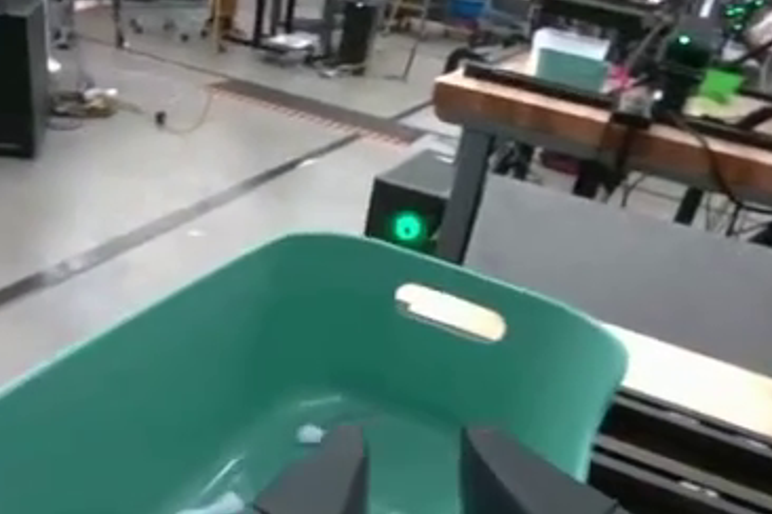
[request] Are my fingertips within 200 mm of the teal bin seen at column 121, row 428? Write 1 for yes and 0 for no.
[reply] 1
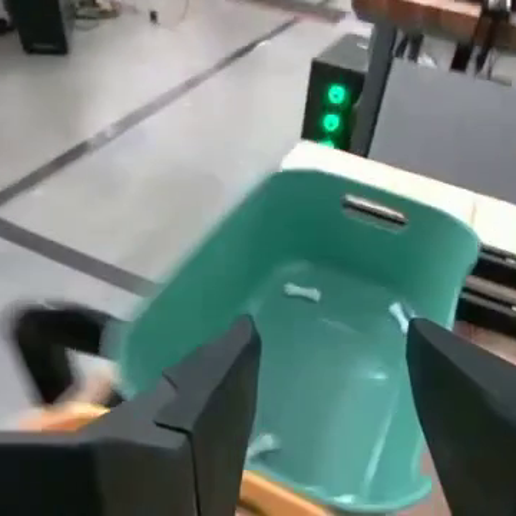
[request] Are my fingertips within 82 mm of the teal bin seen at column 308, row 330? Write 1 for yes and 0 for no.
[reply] 0
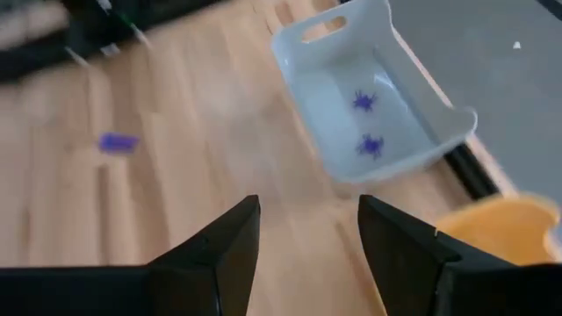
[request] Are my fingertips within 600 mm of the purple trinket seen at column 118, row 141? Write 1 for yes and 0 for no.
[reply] 1
